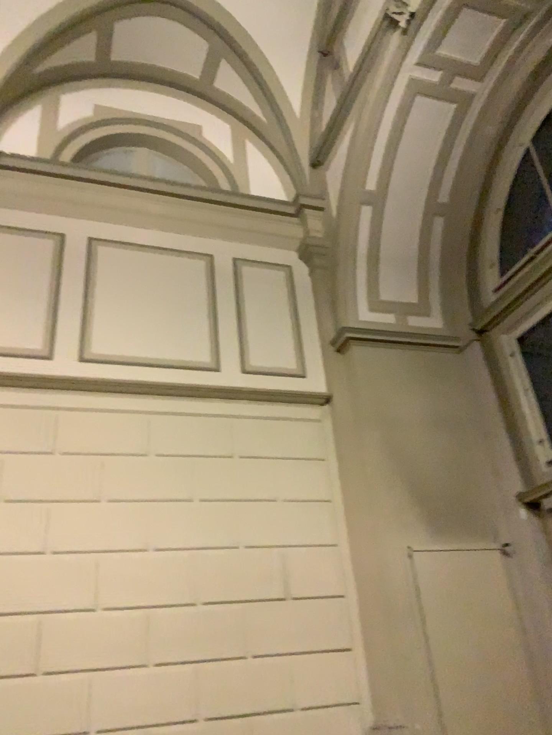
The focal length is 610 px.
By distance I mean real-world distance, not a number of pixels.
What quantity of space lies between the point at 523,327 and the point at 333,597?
2562mm

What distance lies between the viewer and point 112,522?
4227mm

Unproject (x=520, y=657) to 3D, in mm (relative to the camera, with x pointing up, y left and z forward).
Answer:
(-2059, -1698, 4250)

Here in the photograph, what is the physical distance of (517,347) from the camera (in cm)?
499

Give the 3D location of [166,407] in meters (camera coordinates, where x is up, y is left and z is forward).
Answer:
(-0.37, 0.84, 4.79)

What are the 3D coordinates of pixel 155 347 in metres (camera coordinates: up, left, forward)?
(0.10, 0.97, 4.98)

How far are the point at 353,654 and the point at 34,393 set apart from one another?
9.63ft

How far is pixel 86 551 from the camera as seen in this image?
161 inches

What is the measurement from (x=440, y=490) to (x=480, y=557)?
556 millimetres

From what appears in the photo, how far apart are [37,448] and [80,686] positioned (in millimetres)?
1566

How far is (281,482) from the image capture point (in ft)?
15.7

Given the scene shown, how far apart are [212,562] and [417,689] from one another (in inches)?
62.6

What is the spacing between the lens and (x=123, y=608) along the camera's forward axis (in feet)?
13.0

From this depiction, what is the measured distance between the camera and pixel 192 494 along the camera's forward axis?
4.51 m

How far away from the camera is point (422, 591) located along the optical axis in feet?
14.0

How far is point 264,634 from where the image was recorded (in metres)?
4.16

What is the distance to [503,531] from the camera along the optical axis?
4.70 meters

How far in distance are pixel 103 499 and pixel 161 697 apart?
1.31 m
